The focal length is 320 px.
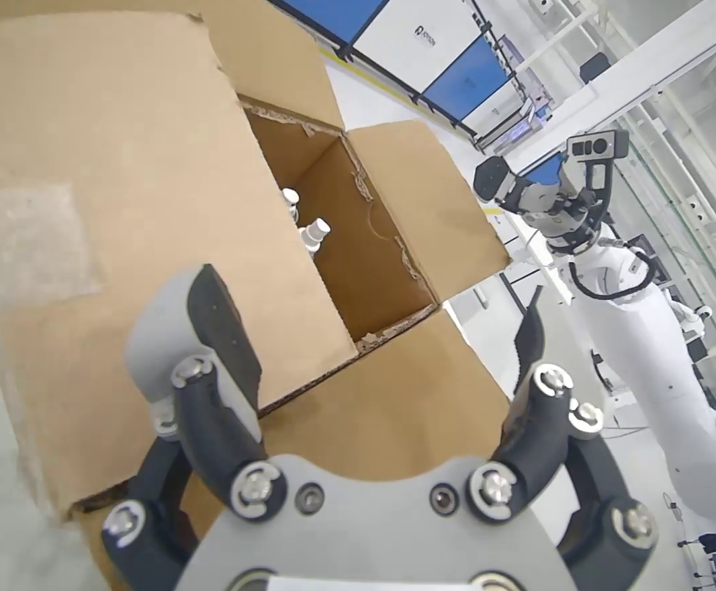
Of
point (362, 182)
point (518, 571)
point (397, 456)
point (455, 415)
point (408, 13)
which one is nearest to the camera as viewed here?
point (518, 571)

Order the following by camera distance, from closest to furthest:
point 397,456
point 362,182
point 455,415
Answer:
point 397,456 < point 455,415 < point 362,182

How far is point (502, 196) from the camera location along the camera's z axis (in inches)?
15.83

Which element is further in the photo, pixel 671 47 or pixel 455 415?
pixel 671 47

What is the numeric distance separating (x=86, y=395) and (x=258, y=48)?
312 millimetres

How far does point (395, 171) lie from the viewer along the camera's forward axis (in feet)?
1.230

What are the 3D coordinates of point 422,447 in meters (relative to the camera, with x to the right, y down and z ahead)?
(0.043, 0.101, 0.217)

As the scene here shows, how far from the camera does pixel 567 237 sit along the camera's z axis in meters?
0.378

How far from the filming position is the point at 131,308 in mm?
136

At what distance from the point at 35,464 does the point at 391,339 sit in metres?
0.210

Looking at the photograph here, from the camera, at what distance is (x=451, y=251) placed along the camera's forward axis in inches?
14.76

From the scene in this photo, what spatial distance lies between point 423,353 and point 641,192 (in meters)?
6.617

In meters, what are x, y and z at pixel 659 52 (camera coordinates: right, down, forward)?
(3.662, -2.938, 3.194)

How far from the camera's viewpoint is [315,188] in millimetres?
403

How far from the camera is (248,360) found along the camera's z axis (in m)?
0.109

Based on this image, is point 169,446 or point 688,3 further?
point 688,3

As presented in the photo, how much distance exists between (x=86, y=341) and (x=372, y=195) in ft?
0.977

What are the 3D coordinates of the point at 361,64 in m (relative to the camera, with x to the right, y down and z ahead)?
(0.025, -2.107, 2.755)

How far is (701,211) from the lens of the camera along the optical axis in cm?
430.7

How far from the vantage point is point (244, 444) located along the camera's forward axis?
7.4 centimetres

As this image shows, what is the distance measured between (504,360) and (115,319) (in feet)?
8.080

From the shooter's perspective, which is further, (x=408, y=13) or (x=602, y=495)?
(x=408, y=13)

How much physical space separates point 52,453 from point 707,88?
7258 millimetres
